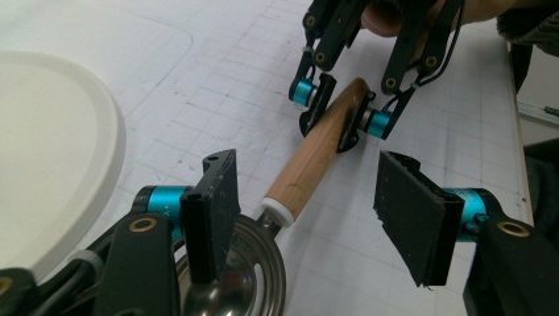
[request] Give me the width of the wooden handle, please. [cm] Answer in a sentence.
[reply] From the image, the width of the wooden handle is estimated at 2.1 cm.
